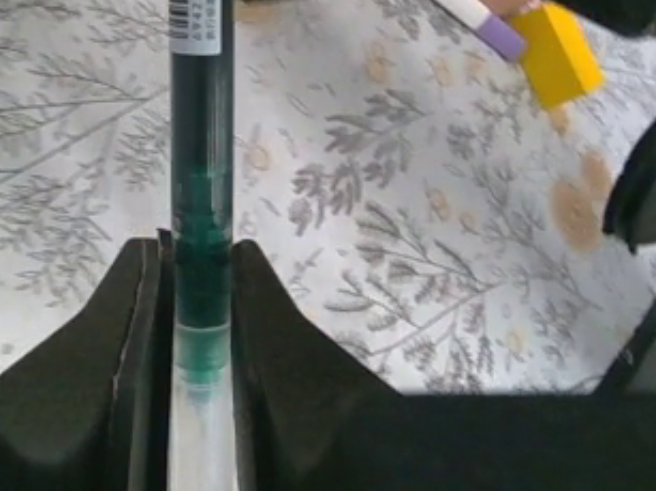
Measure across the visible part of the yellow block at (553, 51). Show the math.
Real size ≈ 4.8 cm
Edges: (535, 9), (574, 97)
Size in pixels = sqrt((574 - 535)^2 + (97 - 9)^2) = 96 px
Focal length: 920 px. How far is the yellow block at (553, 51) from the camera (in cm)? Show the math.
Depth = focal length * real size / size in pixels = 920 * 4.8 / 96 = 46.0 cm
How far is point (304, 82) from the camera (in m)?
0.36
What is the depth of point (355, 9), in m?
0.40
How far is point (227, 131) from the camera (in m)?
0.14
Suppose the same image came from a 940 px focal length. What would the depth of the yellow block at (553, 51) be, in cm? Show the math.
Depth = focal length * real size / size in pixels = 940 * 4.8 / 96 = 47.0 cm
